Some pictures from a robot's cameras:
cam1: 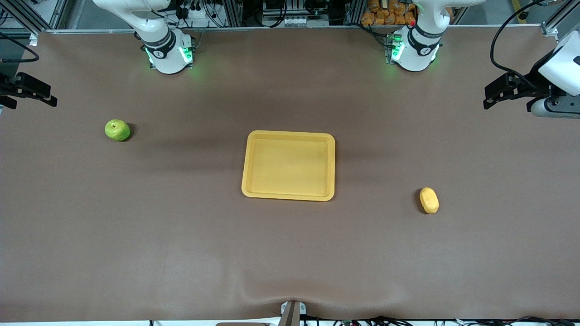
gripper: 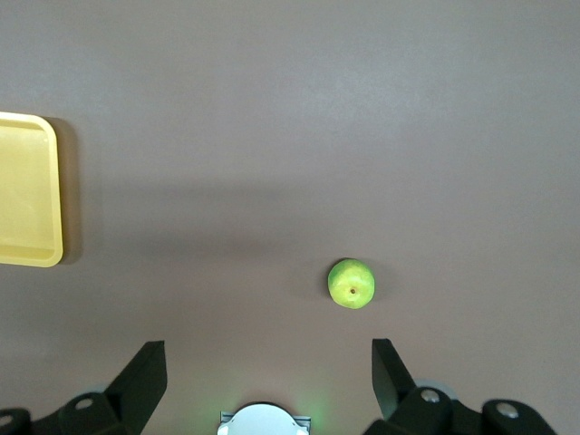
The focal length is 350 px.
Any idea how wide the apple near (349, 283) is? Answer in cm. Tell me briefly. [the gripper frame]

I'd estimate 7.9 centimetres.

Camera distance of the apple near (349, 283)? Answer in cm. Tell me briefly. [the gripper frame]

Around 58.6 centimetres.

